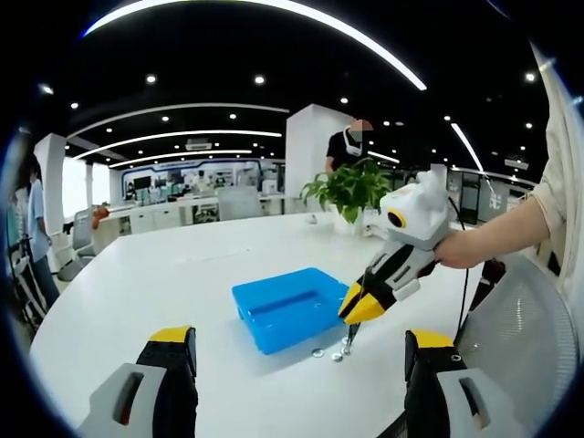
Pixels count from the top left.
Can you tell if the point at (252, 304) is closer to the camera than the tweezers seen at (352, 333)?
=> no
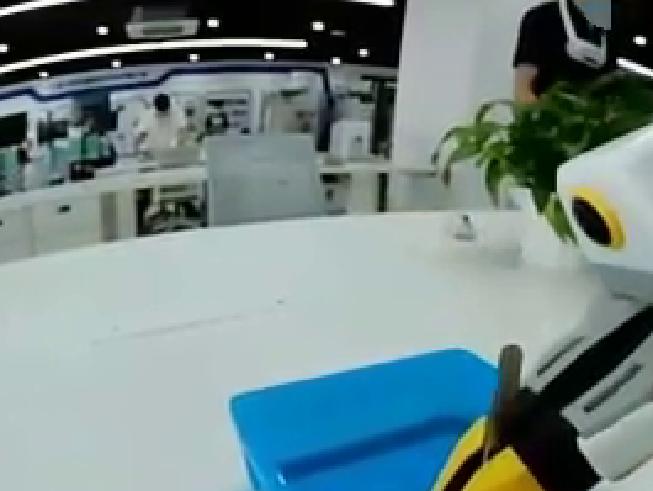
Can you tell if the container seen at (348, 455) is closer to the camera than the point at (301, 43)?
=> yes
